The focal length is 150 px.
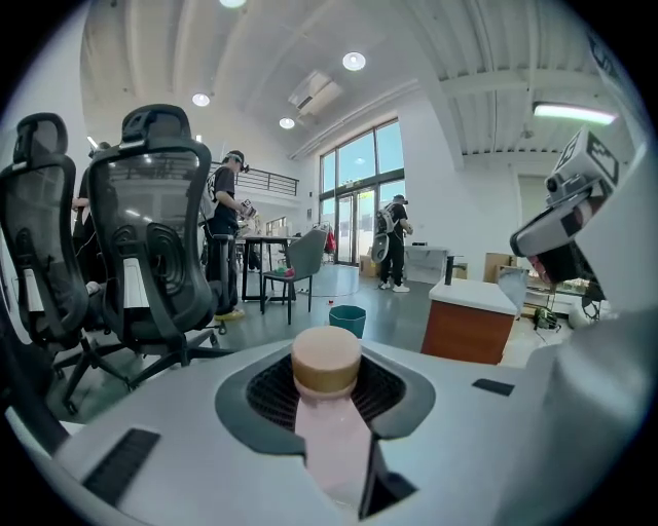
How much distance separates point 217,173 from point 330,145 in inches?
203.90

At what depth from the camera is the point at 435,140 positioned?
2396 mm

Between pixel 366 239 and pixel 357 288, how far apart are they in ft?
7.631

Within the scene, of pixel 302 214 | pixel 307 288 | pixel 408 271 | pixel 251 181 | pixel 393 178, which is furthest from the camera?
pixel 302 214

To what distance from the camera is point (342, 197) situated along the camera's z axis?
4941 millimetres

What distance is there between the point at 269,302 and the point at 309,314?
1.871ft

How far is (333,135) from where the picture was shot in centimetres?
444.8

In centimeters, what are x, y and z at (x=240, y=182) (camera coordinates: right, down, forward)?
(-302.8, -285.4, 466.0)

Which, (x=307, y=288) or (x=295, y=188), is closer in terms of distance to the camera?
(x=307, y=288)

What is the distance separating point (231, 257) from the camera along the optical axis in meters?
1.237

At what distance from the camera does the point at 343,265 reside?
16.322ft

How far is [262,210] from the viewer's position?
5613 millimetres

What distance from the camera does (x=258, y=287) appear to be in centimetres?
226.5

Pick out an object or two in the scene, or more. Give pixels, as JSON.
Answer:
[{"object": "tan cap", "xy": [327, 362]}]

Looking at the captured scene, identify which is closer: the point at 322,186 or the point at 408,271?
the point at 408,271

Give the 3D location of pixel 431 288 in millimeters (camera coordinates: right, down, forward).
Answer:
(1878, 446, 2444)

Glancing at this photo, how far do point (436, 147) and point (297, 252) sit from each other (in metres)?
3.757

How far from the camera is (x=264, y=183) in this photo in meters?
5.258
